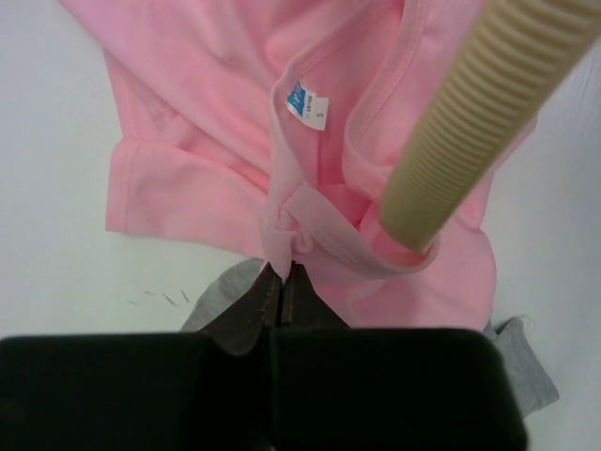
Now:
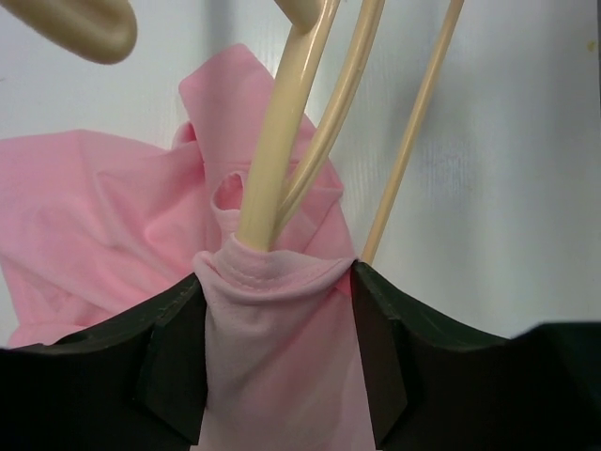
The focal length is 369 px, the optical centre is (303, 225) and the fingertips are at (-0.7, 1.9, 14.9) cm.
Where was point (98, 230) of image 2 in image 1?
[212, 36]
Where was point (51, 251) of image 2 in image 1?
[159, 57]
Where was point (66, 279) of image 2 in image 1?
[173, 94]
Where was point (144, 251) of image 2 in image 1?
[263, 68]
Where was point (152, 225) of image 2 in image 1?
[276, 37]
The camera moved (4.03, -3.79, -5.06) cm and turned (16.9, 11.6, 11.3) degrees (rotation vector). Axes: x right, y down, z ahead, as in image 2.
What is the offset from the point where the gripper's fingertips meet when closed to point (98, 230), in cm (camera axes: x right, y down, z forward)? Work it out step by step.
In image 1: (212, 36)
Lens distortion: small
With the camera's turn undone = (212, 36) rotated by (-16.9, -11.6, -11.3) degrees = (115, 176)
Shift in y = 176 - 230 = -54 px
Pixels from centre = 176 - 225 = -49 px
Depth = (focal length * move down - pixels from centre * move ahead) / shift = (369 * (-3.79) - (-49) * (-5.06)) / (-54) = (-1398.51 - 247.94) / (-54) = -1646.45 / (-54) = 30.5 cm
Right of the camera: about -17.1 cm
Down from the camera: about 0.4 cm
Offset = (right, down, depth) - fingertips = (-17.1, 0.4, 30.5) - (-0.7, 1.9, 14.9) = (-16.4, -1.5, 15.6) cm
If I closed now, would that point be between the fingertips? no
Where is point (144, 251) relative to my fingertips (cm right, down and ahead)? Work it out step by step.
In image 1: (263, 68)
Lens distortion: small
With the camera's turn undone = (263, 68) rotated by (-16.9, -11.6, -11.3) degrees = (171, 198)
Shift in y = 198 - 251 = -53 px
Pixels from centre = 198 - 225 = -27 px
Depth = (focal length * move down - pixels from centre * move ahead) / shift = (369 * (-3.79) - (-27) * (-5.06)) / (-53) = (-1398.51 - 136.62) / (-53) = -1535.13 / (-53) = 29.0 cm
Right of the camera: about -12.7 cm
Down from the camera: about 2.0 cm
Offset = (right, down, depth) - fingertips = (-12.7, 2.0, 29.0) - (-0.7, 1.9, 14.9) = (-12.0, 0.1, 14.1) cm
If I closed now, would that point be between the fingertips? no
